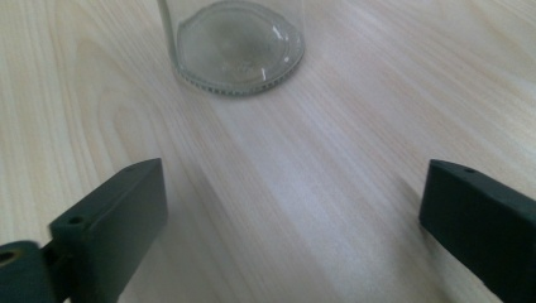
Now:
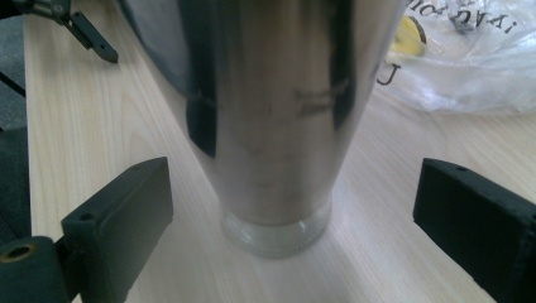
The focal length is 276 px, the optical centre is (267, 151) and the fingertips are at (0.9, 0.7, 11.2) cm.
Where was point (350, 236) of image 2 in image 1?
[331, 73]
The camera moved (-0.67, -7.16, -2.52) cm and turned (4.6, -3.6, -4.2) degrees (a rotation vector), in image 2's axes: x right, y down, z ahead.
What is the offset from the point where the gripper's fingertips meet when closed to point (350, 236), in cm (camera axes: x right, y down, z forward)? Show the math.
Same point in image 1: (331, 73)
Lens distortion: small
With the camera's turn undone = (331, 73) rotated by (-4.6, 3.6, 4.2) degrees = (353, 101)
Shift in y = 101 − 236 = -135 px
Pixels from centre = 101 − 151 = -50 px
Depth = (focal length × move down − pixels from centre × move ahead) / shift = (276 × (-7.16) − (-50) × (-2.52)) / (-135) = (-1976.16 − 126) / (-135) = -2102.16 / (-135) = 15.6 cm
Right of the camera = (x − centre x) × depth / focal length = (350 − 267) × 15.6 / 276 = 4.7 cm
Down from the camera = (y − centre y) × depth / focal length = (236 − 151) × 15.6 / 276 = 4.8 cm
Offset = (right, down, depth) − fingertips = (4.7, 4.8, 15.6) − (0.9, 0.7, 11.2) = (3.8, 4.1, 4.4) cm
Between the fingers? no
